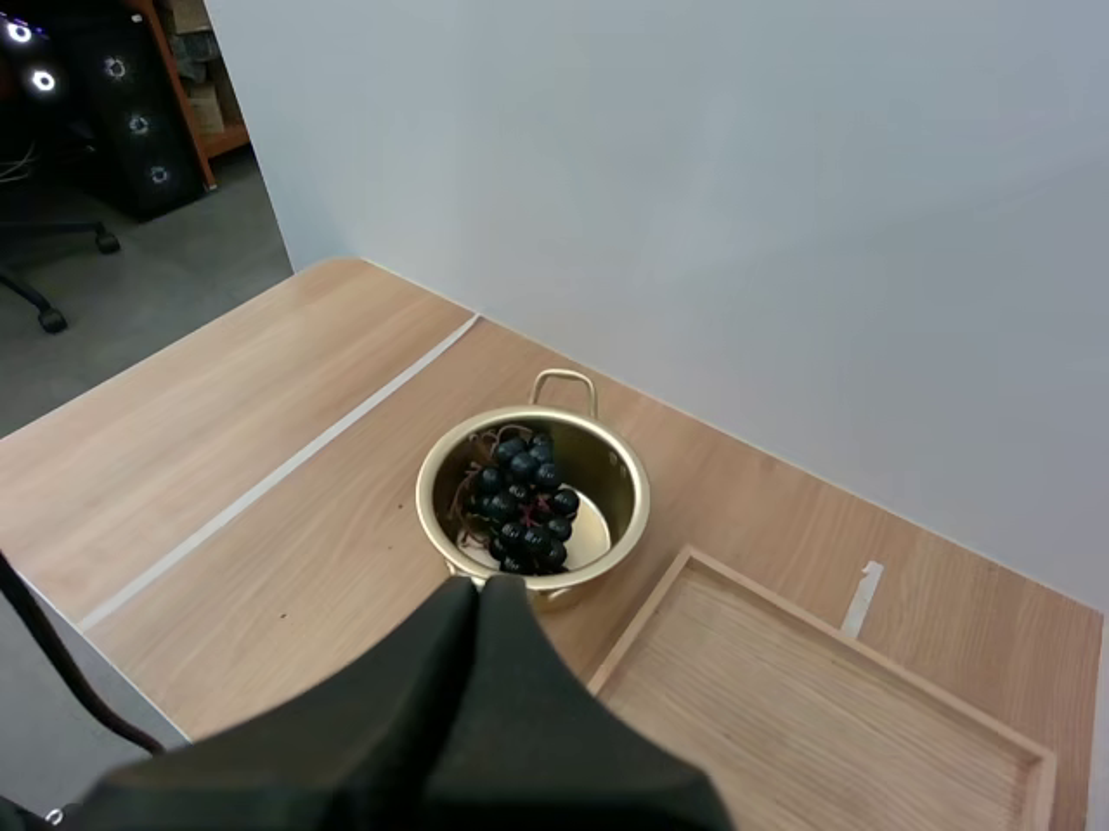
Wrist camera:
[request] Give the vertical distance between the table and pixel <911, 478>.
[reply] 1.7 inches
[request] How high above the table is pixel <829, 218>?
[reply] 9.1 inches
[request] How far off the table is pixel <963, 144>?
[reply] 11.7 inches
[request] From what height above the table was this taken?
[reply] 17.6 inches
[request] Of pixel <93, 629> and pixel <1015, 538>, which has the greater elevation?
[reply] pixel <1015, 538>
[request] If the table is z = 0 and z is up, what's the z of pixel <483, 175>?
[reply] 6.6 inches
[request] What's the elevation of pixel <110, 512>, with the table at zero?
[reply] 0.0 inches
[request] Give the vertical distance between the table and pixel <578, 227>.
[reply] 6.0 inches
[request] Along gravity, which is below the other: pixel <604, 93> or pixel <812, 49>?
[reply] pixel <604, 93>
